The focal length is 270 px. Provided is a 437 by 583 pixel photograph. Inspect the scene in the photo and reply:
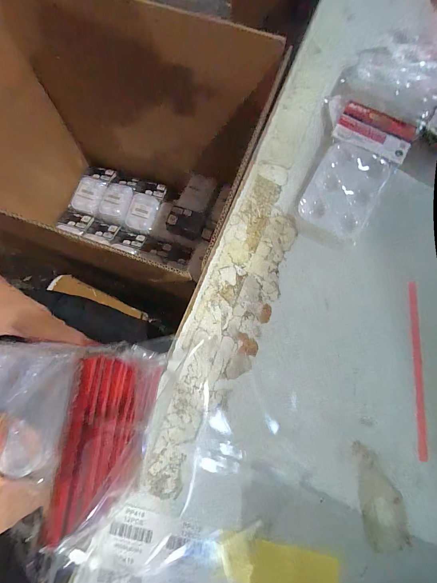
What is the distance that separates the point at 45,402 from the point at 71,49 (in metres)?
0.80

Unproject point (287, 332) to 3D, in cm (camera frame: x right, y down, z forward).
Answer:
(8.3, 4.8, 32.1)

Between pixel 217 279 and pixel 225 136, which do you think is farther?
pixel 225 136

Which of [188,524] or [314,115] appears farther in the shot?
[314,115]

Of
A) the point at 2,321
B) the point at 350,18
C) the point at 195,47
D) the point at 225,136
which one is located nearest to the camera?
the point at 2,321

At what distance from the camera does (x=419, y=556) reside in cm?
26.5

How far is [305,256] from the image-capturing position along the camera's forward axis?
1.115 feet

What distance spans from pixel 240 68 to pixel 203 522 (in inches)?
29.35

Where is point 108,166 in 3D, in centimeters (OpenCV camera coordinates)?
(-39.0, -44.1, 95.1)

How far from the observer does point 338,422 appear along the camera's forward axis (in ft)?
0.97

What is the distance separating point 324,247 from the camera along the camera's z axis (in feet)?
1.11

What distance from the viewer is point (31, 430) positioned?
0.671 feet

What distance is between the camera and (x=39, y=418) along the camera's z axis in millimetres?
205

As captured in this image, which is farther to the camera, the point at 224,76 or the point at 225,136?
the point at 225,136

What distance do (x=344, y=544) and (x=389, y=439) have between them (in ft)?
0.37

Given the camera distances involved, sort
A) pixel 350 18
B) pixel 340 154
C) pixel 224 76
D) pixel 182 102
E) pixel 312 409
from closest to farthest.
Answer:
pixel 312 409 → pixel 340 154 → pixel 350 18 → pixel 224 76 → pixel 182 102

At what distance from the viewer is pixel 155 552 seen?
267 mm

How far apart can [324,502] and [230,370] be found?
164 millimetres

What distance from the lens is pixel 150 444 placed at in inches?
11.46

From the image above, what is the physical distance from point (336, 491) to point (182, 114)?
81.2 cm

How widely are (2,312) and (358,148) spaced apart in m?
0.46

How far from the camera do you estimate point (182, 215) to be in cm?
78.5

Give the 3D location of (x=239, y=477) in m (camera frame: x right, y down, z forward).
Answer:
(0.022, 0.195, 0.283)
